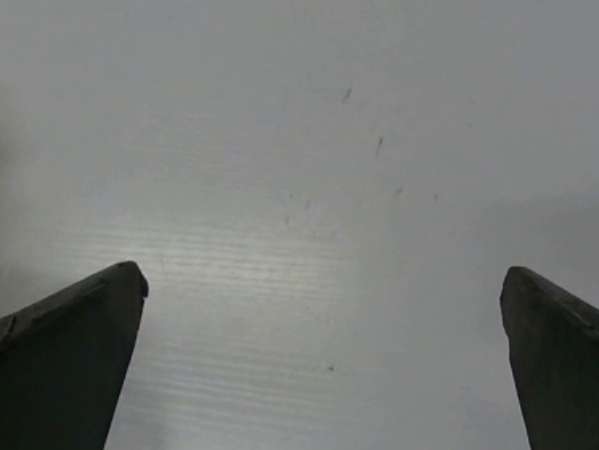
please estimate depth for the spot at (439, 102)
34.1 centimeters.
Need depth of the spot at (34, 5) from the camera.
44.3 centimeters.
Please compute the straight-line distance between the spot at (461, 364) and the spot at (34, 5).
36.9 centimeters.
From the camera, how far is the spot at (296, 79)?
37.1 centimeters.
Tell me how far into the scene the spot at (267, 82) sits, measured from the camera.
37.6 centimeters.
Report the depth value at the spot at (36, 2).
44.4 centimeters.
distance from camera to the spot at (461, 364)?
31.0 centimeters.
